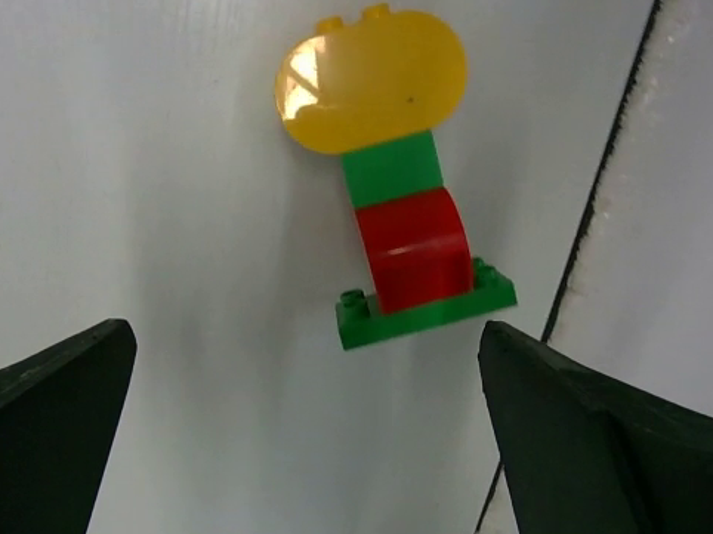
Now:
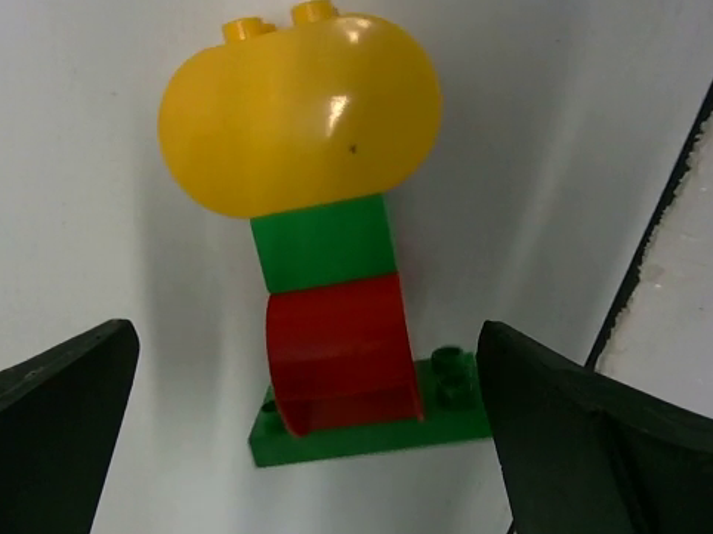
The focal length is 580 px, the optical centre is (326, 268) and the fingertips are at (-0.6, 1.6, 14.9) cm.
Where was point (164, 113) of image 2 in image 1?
[279, 83]
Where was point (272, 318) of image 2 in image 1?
[364, 225]
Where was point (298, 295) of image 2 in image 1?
[380, 206]
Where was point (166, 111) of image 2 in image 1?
[281, 82]
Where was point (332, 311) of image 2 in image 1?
[405, 212]
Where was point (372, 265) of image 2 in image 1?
[426, 182]
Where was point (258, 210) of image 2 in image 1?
[350, 146]
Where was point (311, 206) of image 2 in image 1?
[384, 141]
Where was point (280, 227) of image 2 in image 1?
[364, 157]
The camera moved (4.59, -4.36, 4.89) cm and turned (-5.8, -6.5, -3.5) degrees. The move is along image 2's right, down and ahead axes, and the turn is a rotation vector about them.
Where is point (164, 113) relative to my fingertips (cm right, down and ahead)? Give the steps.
Match in image 1: (279, 83)
Lens distortion: small
With the camera's turn undone = (279, 83) rotated by (5.8, 6.5, 3.5) degrees = (358, 16)
Disparity in x = 358 - 164 = 194 px
Pixels from centre = 358 - 326 = 32 px
Depth = (focal length * move right - pixels from centre * move ahead) / disparity = (580 * 4.59 - 32 * 4.89) / 194 = (2662.2 - 156.48) / 194 = 2505.72 / 194 = 12.9 cm
Right of the camera = (x - centre x) * depth / focal length = (164 - 326) * 12.9 / 580 = -3.6 cm
Down from the camera = (y - centre y) * depth / focal length = (113 - 268) * 12.9 / 580 = -3.4 cm
Offset = (right, down, depth) - fingertips = (-3.6, -3.4, 12.9) - (-0.6, 1.6, 14.9) = (-3.0, -5.0, -2.0) cm
If I closed now, would that point be between the fingertips? no
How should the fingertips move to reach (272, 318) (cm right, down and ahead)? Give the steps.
Match in image 1: (364, 225)
Lens distortion: small
With the camera's turn undone = (364, 225) rotated by (5.8, 6.5, 3.5) degrees = (436, 169)
Disparity in x = 436 - 272 = 164 px
Pixels from centre = 436 - 326 = 110 px
Depth = (focal length * move right - pixels from centre * move ahead) / disparity = (580 * 4.59 - 110 * 4.89) / 164 = (2662.2 - 537.9) / 164 = 2124.3 / 164 = 13.0 cm
Right of the camera = (x - centre x) * depth / focal length = (272 - 326) * 13.0 / 580 = -1.2 cm
Down from the camera = (y - centre y) * depth / focal length = (318 - 268) * 13.0 / 580 = 1.1 cm
Offset = (right, down, depth) - fingertips = (-1.2, 1.1, 13.0) - (-0.6, 1.6, 14.9) = (-0.6, -0.5, -1.9) cm
If I closed now, would that point be between the fingertips? no
